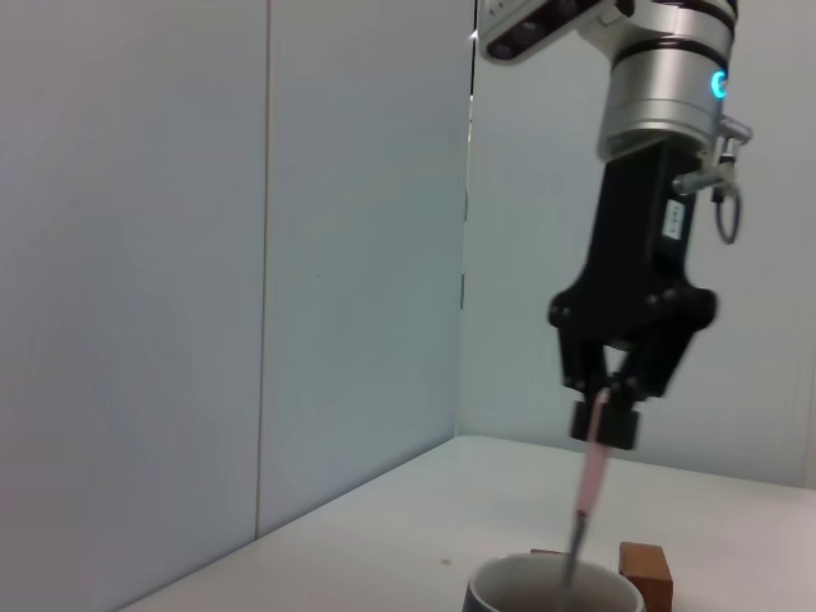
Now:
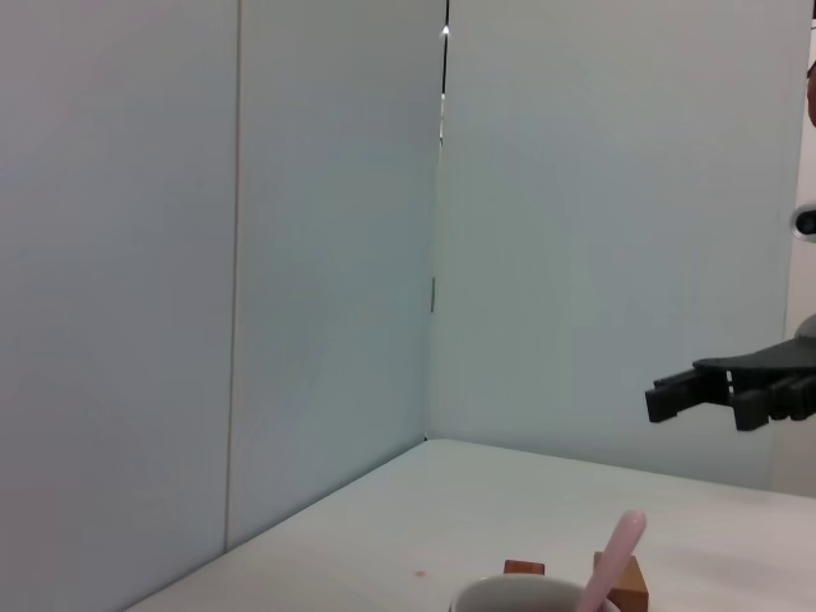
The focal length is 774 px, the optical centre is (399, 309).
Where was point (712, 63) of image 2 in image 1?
[741, 58]
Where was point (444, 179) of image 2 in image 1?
[472, 178]
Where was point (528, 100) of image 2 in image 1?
[556, 98]
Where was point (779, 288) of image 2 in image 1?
[811, 284]
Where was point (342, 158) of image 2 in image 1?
[370, 156]
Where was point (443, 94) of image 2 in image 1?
[471, 96]
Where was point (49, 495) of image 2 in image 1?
[86, 476]
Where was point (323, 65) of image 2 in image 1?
[351, 65]
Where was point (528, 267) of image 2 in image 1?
[557, 264]
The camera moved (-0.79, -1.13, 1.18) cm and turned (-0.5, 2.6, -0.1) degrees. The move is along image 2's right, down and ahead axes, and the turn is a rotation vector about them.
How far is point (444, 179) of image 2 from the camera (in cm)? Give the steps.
Match in image 1: (472, 178)
Lens distortion: small
With the camera's turn undone = (472, 178) rotated by (0.5, -2.6, 0.1) degrees = (437, 172)
Shift in x = 437 − 444 = -7 px, too small to triangulate
Estimated depth ≈ 97.6 cm
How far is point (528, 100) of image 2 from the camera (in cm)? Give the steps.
Match in image 1: (556, 98)
Lens distortion: small
With the camera's turn undone = (556, 98) rotated by (0.5, -2.6, 0.1) degrees = (520, 93)
Shift in x = 520 − 528 = -8 px, too small to triangulate
Estimated depth ≈ 93.1 cm
